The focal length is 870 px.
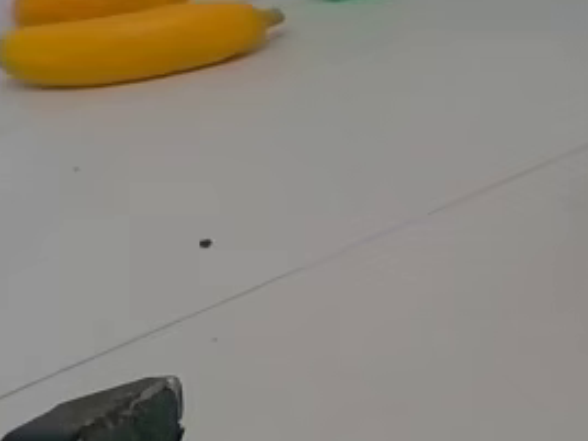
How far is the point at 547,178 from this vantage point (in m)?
0.310

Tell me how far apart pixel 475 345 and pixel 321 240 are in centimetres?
8.7

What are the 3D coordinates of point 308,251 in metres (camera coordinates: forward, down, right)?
(0.293, 0.011, 0.005)

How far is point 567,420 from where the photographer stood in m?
0.190

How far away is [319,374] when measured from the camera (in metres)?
0.228

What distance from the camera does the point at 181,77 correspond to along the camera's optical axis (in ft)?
1.715

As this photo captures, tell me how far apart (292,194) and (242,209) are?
0.066 ft

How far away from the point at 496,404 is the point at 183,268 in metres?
0.133

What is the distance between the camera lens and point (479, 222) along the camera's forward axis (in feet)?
0.947

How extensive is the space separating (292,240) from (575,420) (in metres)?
0.136

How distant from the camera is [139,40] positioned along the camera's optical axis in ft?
1.708

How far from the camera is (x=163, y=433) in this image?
0.325 ft

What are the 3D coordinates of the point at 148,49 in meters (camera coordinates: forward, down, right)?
(0.521, -0.095, -0.080)

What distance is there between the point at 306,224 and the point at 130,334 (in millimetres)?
77

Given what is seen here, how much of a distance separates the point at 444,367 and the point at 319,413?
3.4 cm

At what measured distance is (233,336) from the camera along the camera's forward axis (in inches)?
9.95

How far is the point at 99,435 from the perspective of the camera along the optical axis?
0.080 metres

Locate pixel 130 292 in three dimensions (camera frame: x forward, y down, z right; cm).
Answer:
(28.9, 2.4, -5.2)
